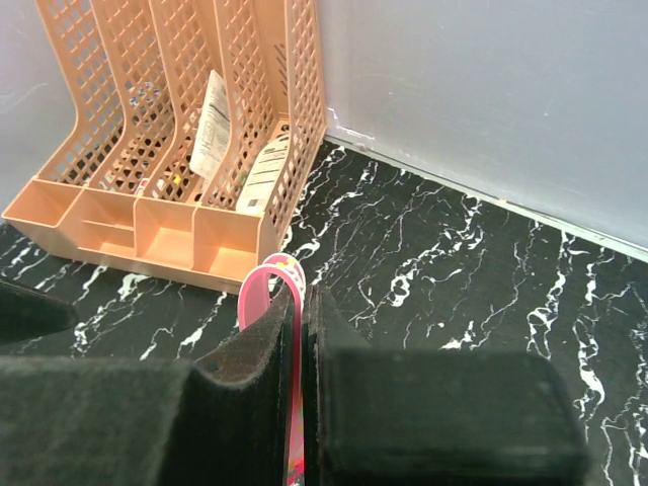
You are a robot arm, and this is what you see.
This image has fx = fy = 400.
(1) Tell me if the spot at (629, 74) is farther away than the spot at (67, 343).
1: Yes
2: No
Solution: 2: No
(2) Say the depth of the spot at (174, 291).
1: 50.8 cm
2: 75.9 cm
3: 169.1 cm
4: 113.3 cm
Solution: 1: 50.8 cm
(3) How much further from the camera does the spot at (258, 29) appear to be than the spot at (586, 118)?
1: 10.3 cm
2: 16.6 cm
Solution: 1: 10.3 cm
(4) Range to the spot at (451, 336)?
1: 94.0 cm
2: 64.7 cm
3: 44.6 cm
Solution: 3: 44.6 cm
(5) does the spot at (355, 198) sit further than 90 cm away from the lens
1: No
2: Yes
Solution: 1: No
